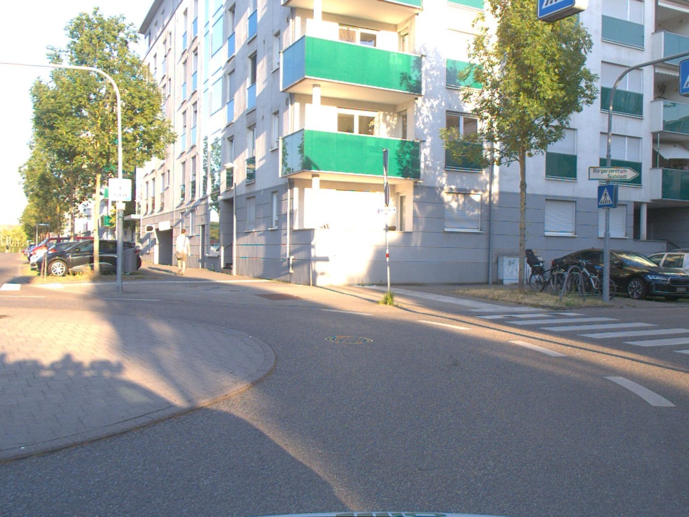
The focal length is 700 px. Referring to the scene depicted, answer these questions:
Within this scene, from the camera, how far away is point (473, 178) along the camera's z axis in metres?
25.6

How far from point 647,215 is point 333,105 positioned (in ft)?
49.7

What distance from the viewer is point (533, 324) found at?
47.8 feet

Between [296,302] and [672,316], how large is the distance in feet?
31.3

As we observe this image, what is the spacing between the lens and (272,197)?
2628 cm

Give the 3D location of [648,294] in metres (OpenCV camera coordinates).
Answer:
(9.12, 1.01, 20.72)

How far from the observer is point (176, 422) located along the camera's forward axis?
19.9 feet

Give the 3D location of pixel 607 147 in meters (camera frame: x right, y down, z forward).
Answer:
(11.10, -4.45, 29.12)

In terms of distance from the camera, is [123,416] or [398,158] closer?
[123,416]

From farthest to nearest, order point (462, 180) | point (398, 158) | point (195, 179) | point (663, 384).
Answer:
point (195, 179) → point (462, 180) → point (398, 158) → point (663, 384)

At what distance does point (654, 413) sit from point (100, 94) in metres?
21.8

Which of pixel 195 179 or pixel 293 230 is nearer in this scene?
pixel 293 230

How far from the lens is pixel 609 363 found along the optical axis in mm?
9863

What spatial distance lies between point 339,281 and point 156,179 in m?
29.8

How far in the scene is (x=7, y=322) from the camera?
12728 mm

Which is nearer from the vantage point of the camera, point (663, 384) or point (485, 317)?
point (663, 384)

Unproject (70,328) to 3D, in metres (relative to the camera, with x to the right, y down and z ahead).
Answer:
(-4.78, 1.16, 12.23)

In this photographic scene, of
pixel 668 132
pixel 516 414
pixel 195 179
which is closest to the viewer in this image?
pixel 516 414

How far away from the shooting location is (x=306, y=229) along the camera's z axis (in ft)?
79.5

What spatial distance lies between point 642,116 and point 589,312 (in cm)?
1550

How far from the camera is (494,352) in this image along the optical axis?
10616 millimetres

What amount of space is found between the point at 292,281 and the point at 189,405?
1754 centimetres

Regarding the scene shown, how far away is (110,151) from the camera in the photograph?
25.0m
